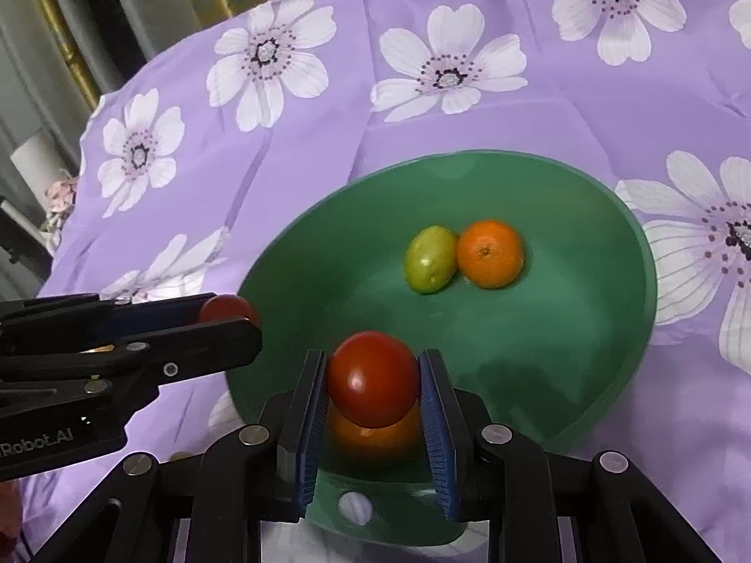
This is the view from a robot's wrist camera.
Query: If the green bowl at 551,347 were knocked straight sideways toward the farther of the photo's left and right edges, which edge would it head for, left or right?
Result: Left
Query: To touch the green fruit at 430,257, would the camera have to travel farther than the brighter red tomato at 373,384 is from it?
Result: Yes
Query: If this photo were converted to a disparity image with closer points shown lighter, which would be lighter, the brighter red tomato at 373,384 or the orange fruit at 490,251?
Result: The brighter red tomato
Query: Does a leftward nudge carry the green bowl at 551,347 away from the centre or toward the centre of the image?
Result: Toward the centre
